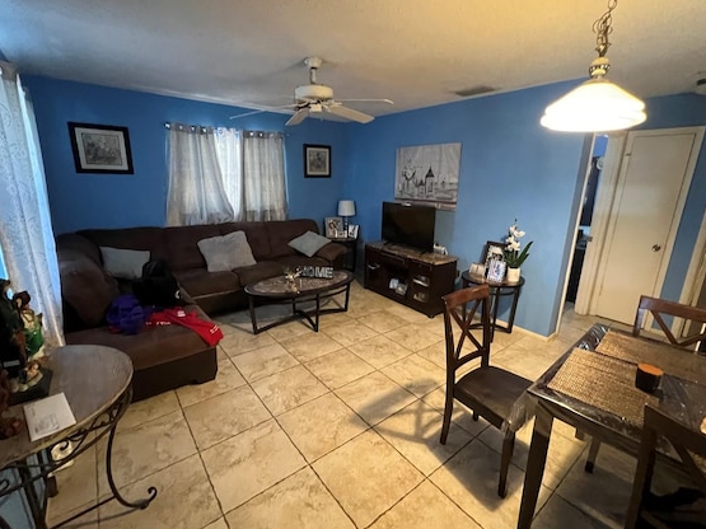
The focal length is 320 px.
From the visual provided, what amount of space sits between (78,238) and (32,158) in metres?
1.20

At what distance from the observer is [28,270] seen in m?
1.65

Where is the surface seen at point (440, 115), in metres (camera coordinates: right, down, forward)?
(1.03, -1.73, 3.69)

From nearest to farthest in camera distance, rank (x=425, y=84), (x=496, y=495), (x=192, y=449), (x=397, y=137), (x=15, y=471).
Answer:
(x=15, y=471)
(x=496, y=495)
(x=192, y=449)
(x=425, y=84)
(x=397, y=137)

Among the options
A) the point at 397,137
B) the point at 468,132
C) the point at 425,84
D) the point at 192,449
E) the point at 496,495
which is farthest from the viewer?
the point at 397,137

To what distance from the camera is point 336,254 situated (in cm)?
433

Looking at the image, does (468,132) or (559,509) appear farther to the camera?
(468,132)

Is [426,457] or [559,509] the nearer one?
[559,509]

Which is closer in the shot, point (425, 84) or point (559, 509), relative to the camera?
point (559, 509)

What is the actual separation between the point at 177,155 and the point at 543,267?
4.14 metres

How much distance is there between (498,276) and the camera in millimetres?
3069

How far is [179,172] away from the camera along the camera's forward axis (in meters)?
3.86

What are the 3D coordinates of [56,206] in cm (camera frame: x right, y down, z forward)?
(-297, -59, 336)

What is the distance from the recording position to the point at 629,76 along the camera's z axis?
2384 millimetres

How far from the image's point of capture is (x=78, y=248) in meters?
2.89

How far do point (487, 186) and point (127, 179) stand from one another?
3.92 metres

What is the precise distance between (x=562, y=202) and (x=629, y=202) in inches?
43.2

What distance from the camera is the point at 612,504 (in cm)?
154

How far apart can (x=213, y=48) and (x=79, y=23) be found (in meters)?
0.71

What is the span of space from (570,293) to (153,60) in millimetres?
5020

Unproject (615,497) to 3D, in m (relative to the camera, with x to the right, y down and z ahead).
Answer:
(1.31, 1.16, 1.57)

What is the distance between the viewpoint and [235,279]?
3.58 meters

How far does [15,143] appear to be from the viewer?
1.68 m
